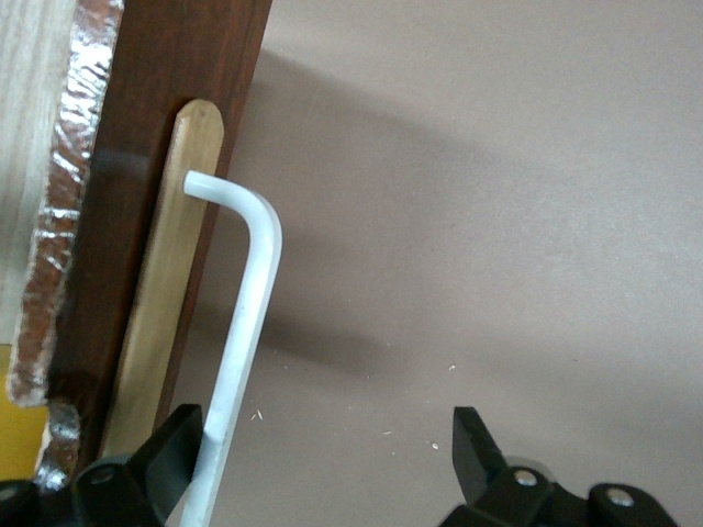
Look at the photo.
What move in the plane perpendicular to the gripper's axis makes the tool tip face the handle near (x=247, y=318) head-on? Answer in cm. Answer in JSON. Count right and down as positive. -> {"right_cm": -2.2, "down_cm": -5.0}
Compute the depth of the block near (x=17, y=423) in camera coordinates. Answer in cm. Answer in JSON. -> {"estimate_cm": 16.4}
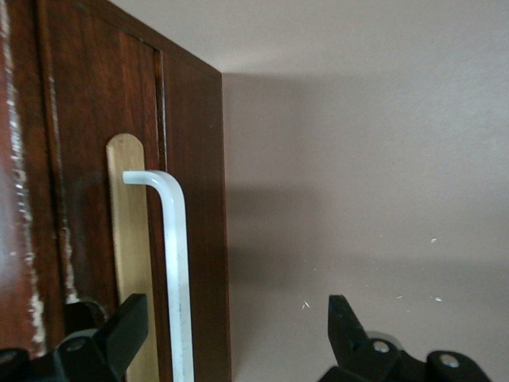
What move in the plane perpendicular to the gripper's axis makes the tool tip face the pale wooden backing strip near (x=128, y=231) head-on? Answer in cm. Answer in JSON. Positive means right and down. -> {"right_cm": -5.7, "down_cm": -4.3}
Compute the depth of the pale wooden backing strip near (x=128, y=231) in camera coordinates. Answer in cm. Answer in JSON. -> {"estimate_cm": 16.2}
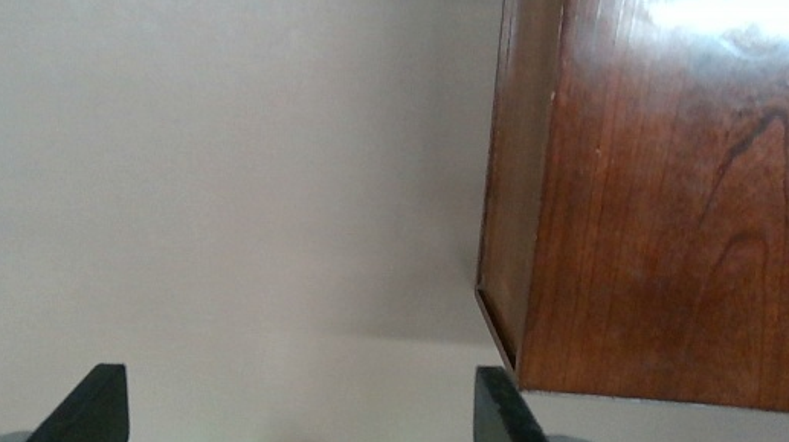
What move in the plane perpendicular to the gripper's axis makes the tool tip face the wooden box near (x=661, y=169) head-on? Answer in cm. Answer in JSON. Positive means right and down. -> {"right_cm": 24.2, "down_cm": -4.3}
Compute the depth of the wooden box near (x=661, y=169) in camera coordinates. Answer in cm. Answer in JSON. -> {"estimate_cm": 42.1}
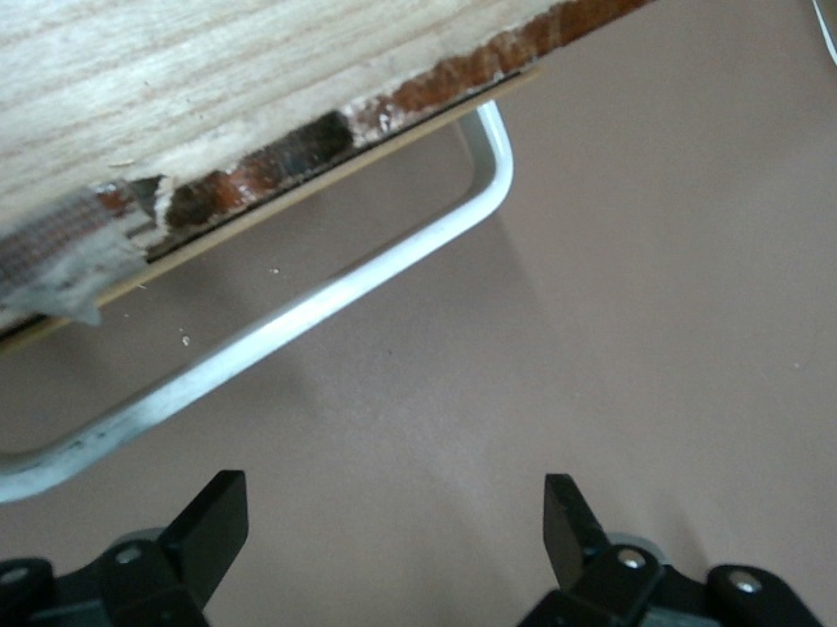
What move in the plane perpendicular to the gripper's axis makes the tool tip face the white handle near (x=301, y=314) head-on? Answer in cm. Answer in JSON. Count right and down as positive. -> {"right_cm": -2.2, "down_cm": -6.6}
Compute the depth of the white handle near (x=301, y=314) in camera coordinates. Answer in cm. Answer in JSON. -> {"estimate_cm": 13.5}
